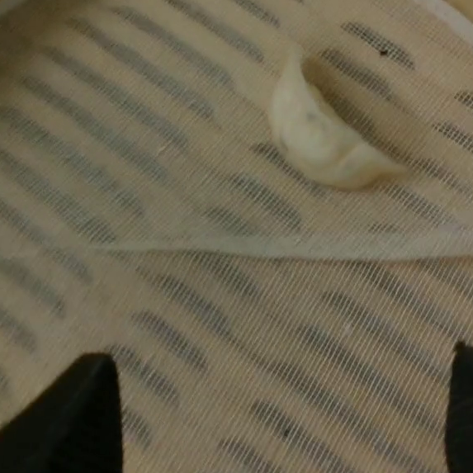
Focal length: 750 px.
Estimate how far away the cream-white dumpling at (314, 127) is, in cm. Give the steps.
Physical size ≈ 5.1 cm
Opposite edges: (276, 83), (366, 186)
Apparent size = √((366 − 276)² + (186 − 83)²) = 137 px
Distance from the camera = focal length × physical size ÷ apparent size = 750 × 5.1 ÷ 137 = 27.9 cm
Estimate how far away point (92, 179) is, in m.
0.28
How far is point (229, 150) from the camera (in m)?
0.28
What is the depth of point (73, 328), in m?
0.26
